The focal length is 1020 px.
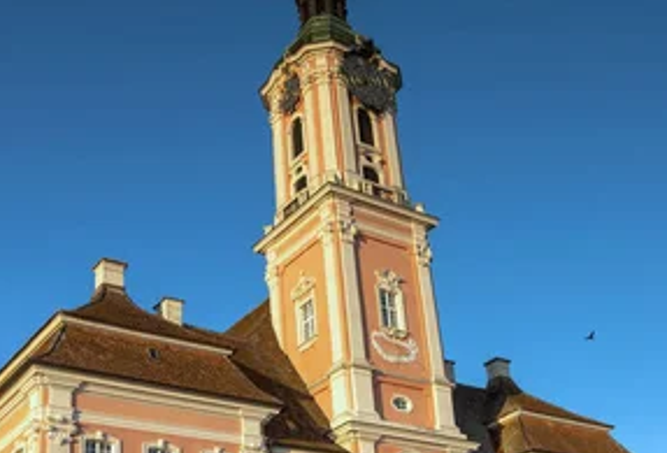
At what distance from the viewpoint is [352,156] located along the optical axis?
45.2 meters

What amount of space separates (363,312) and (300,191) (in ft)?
25.6

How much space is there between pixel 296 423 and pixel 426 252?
11.1 meters

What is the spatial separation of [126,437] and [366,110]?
862 inches

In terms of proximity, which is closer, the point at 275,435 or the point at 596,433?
the point at 275,435

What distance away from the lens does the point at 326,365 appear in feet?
131

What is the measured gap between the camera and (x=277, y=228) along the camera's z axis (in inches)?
1766

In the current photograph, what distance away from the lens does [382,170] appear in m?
46.6

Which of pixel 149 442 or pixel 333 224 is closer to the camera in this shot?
pixel 149 442

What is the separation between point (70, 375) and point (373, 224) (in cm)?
1654

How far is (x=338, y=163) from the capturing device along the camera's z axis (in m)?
44.5

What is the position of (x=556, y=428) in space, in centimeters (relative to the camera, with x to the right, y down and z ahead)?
(1020, 924, 4597)

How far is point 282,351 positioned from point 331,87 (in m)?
12.4

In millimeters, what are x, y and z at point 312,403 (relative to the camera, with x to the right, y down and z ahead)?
(-817, 6943, 39602)

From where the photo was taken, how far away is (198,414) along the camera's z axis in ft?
109

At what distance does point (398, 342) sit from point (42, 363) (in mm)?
15851

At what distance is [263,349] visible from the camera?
1677 inches

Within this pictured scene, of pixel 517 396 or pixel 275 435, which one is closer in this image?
pixel 275 435

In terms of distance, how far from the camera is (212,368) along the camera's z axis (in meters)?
35.2

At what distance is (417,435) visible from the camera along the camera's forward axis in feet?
127

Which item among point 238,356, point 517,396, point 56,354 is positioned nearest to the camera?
point 56,354

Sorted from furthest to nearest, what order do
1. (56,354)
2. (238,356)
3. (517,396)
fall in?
(517,396) → (238,356) → (56,354)

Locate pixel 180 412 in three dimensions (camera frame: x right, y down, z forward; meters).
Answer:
(-4.98, 6.05, 32.78)
